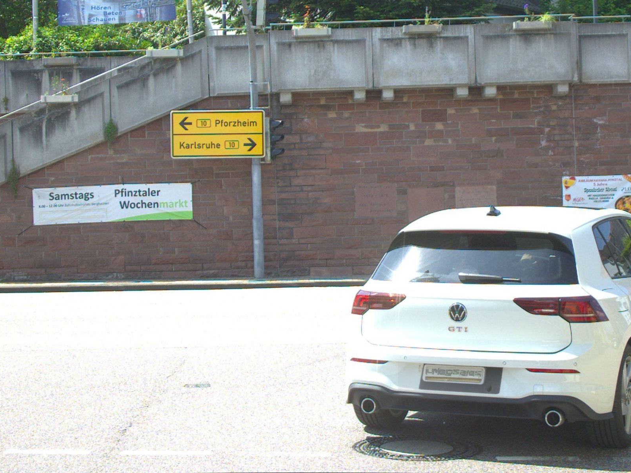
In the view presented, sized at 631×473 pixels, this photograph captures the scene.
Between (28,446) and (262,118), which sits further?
(262,118)

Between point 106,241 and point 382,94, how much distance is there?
685cm

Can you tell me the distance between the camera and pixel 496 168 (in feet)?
97.0

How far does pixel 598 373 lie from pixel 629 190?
74.2 feet

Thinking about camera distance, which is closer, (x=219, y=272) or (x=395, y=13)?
(x=219, y=272)

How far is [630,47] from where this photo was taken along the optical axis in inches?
1156

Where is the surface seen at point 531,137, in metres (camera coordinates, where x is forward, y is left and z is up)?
(29.53, -4.71, 2.15)

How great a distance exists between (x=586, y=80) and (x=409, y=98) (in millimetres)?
3799

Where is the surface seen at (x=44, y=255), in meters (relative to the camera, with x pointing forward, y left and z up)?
(29.61, 5.94, -0.42)

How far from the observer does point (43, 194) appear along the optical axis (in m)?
29.6

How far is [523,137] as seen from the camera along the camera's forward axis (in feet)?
96.9

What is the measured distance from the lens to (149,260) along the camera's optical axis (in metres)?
29.3

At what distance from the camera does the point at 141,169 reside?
29372 millimetres

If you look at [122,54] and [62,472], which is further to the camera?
[122,54]

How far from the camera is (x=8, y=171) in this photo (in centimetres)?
2942

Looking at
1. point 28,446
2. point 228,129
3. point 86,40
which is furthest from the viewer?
point 86,40

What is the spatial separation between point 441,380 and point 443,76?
2154 centimetres

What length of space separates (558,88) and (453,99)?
90.3 inches

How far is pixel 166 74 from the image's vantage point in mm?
29345

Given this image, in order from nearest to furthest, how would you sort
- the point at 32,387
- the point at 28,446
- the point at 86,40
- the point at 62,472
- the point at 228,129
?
1. the point at 62,472
2. the point at 28,446
3. the point at 32,387
4. the point at 228,129
5. the point at 86,40

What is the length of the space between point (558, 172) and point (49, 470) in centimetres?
2310

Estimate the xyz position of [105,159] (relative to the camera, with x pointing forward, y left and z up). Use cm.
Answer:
(2959, 460, 167)

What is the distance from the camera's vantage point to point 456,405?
25.6ft
